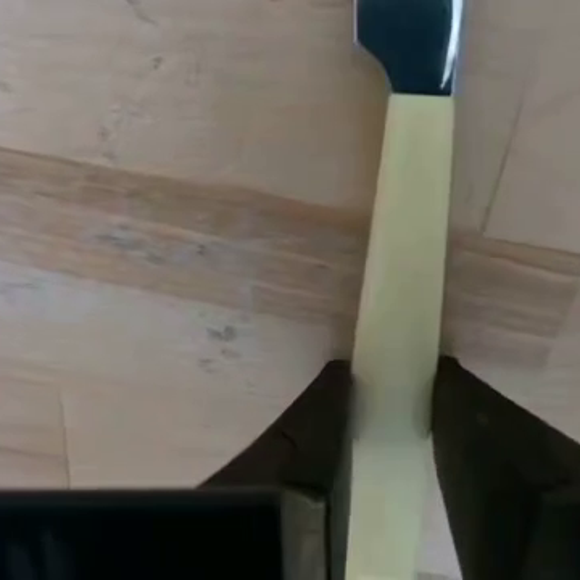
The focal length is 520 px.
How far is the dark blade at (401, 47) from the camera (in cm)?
7.7
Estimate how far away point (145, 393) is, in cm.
11.6
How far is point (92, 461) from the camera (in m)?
0.127
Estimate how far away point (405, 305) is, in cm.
9.0
